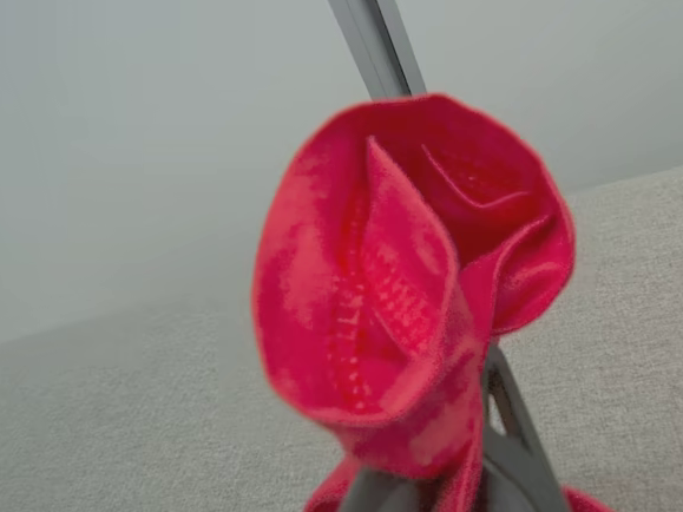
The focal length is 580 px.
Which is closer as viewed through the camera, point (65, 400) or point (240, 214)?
point (65, 400)

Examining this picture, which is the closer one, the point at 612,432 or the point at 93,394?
the point at 612,432

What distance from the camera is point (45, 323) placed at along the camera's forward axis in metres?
1.069

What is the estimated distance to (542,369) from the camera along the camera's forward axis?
0.835 feet

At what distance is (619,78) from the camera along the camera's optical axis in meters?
0.623

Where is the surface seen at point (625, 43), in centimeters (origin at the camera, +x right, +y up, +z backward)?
(30.2, 23.0, -60.1)

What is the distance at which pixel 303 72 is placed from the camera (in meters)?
0.710

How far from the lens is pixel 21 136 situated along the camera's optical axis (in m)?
0.847

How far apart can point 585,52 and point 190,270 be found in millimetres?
627

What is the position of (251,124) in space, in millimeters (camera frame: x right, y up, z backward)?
(-107, 161, -763)

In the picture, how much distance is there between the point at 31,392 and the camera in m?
0.471

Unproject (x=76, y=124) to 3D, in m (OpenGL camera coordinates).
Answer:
(-0.332, 0.165, -0.820)

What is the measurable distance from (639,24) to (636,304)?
1.489 feet

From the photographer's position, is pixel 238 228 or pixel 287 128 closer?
pixel 287 128

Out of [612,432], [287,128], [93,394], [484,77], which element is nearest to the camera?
[612,432]

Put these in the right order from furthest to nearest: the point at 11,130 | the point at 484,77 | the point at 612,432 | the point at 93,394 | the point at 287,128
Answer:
1. the point at 11,130
2. the point at 287,128
3. the point at 484,77
4. the point at 93,394
5. the point at 612,432

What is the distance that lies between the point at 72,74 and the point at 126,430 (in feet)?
1.829

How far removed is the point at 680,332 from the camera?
0.237 metres

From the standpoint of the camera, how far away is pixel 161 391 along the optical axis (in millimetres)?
384

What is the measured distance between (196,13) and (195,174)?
20.4 centimetres

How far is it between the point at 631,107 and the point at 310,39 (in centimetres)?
37.1

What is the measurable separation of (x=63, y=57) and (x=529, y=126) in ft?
1.825

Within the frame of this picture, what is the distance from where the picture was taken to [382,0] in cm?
64.2
